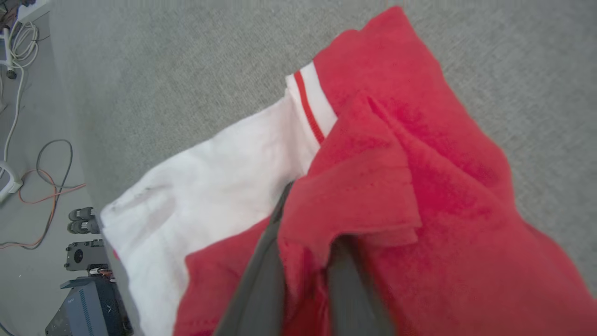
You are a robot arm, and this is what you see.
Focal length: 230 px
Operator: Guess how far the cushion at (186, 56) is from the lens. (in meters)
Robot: 0.151 m.
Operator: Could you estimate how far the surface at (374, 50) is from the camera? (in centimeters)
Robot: 9.2 cm.
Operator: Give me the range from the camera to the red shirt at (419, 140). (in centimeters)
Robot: 7.9 cm.
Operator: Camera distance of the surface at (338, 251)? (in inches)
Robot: 2.7 in.
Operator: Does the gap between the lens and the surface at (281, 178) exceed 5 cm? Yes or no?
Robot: Yes.
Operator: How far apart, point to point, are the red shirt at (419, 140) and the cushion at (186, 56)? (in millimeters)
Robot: 151 mm.
